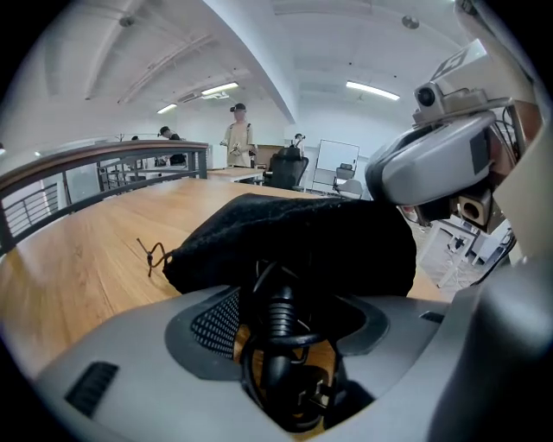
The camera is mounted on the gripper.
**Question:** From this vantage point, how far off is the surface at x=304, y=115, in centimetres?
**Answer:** ~329.0 cm

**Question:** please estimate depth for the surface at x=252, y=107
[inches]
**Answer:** ~141.2 in

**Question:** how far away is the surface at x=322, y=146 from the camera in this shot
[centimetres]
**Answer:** ~348.7 cm

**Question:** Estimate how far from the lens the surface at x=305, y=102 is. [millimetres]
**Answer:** ~3110 mm

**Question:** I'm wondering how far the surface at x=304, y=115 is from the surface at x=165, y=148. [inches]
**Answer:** ~162.4 in

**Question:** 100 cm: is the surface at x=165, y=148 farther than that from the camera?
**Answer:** No

